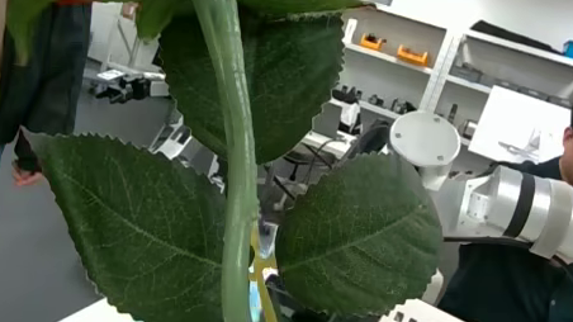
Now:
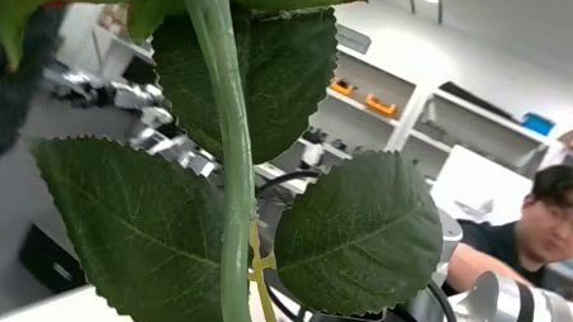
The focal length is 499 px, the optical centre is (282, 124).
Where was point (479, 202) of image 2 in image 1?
[525, 140]
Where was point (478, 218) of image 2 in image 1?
[523, 158]
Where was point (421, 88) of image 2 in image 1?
[452, 31]
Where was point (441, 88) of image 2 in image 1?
[473, 28]
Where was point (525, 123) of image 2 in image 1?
[566, 52]
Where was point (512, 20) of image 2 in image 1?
out of view
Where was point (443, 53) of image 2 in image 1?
out of view
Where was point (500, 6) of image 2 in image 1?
out of view
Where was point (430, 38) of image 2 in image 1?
out of view
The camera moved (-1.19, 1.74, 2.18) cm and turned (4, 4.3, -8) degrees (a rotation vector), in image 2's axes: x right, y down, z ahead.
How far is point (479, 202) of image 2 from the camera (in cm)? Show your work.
Same point in image 1: (525, 140)
Lens distortion: small
With the camera's turn undone = (525, 140) rotated by (-4, -4.3, 8) degrees = (475, 204)
Disparity in x = 475 - 479 = -4 px, too small to triangulate
Estimated depth ≈ 290.8 cm
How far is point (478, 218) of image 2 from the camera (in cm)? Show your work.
Same point in image 1: (523, 158)
Lens distortion: small
With the camera's turn undone = (523, 158) rotated by (-4, -4.3, 8) degrees = (471, 221)
Disparity in x = 471 - 478 = -7 px, too small to triangulate
Estimated depth ≈ 287.8 cm
